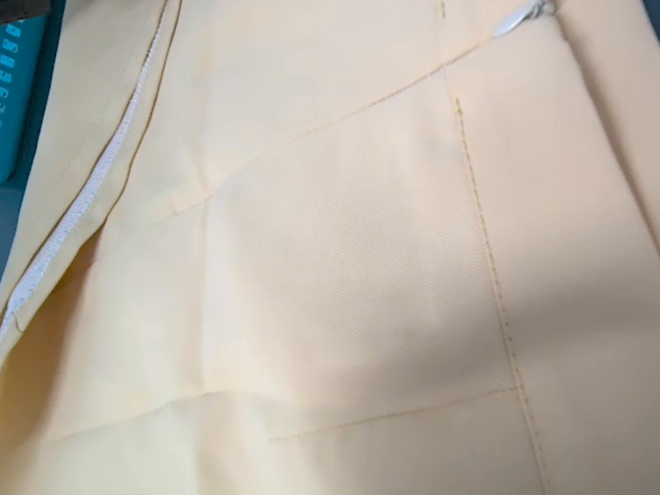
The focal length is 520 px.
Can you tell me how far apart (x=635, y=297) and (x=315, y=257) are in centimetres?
9.0

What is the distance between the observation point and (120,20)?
1.008 feet

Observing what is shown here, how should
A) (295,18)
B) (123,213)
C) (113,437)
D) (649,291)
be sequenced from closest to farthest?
(649,291) < (295,18) < (113,437) < (123,213)

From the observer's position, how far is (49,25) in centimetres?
44.5

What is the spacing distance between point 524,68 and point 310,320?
87 millimetres

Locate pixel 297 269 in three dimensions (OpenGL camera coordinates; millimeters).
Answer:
(-8, -7, -162)

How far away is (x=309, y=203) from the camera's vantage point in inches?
6.52

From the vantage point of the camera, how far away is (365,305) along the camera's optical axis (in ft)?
0.47

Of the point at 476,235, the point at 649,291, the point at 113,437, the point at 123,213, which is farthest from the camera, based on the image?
the point at 123,213

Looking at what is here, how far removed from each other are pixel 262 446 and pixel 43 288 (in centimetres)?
15.0

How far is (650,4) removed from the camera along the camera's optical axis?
109 mm

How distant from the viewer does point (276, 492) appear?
0.15 meters

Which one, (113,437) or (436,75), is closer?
(436,75)

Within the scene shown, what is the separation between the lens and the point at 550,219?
11.3cm

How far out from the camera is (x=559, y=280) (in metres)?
0.11

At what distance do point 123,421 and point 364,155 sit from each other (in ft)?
0.47

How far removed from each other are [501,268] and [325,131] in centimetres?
7.7

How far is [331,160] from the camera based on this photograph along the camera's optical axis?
16.4 cm

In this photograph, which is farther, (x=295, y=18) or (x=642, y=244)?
(x=295, y=18)

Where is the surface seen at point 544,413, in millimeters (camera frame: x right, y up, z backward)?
(49, -35, -109)

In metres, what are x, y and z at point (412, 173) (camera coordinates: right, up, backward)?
(0.024, 0.019, -0.141)

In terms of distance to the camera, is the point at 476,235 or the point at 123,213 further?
the point at 123,213
